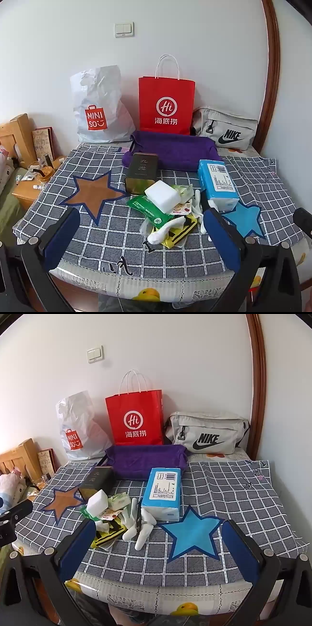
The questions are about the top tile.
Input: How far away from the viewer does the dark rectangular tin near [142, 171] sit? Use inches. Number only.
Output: 15.1
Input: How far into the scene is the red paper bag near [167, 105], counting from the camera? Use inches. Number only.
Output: 23.2
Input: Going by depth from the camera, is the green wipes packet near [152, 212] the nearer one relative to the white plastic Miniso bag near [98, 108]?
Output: yes
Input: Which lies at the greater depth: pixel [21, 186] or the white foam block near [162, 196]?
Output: pixel [21, 186]
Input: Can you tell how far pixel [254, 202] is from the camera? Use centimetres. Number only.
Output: 36.7
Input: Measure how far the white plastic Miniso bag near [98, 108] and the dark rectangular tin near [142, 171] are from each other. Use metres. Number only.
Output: 0.301
